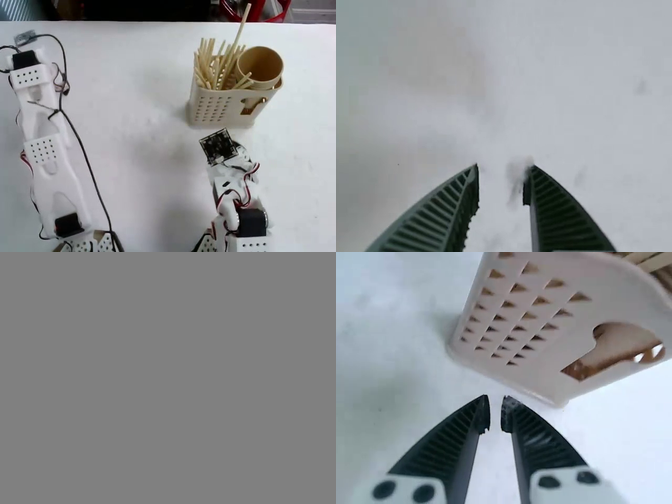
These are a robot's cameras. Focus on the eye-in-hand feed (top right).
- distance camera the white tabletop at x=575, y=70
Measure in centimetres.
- 16.6 centimetres
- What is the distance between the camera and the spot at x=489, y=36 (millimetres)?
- 158 millimetres
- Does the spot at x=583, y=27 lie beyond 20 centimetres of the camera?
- no
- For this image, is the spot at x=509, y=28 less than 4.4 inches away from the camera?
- no
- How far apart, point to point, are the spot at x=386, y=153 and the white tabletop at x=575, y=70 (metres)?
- 0.126 metres
